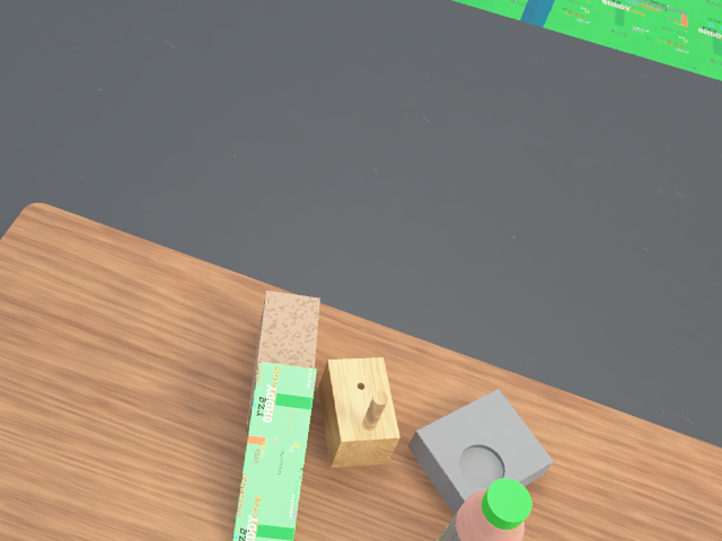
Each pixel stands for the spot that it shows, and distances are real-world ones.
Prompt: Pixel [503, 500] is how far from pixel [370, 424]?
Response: 12.4 cm

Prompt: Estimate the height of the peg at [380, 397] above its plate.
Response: 4.0 cm

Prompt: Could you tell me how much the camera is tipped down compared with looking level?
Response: 51 degrees

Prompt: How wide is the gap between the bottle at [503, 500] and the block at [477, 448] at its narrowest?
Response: 0.8 cm

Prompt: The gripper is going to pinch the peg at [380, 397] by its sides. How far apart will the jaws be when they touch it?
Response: 1.1 cm

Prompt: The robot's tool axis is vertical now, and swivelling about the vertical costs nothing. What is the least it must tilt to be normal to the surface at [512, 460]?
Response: 0 degrees

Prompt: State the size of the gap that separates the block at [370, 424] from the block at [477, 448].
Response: 2.0 cm

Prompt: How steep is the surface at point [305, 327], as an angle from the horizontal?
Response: 0 degrees

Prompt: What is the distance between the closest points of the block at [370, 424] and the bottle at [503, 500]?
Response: 6.9 cm

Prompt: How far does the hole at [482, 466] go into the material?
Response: 0.5 cm

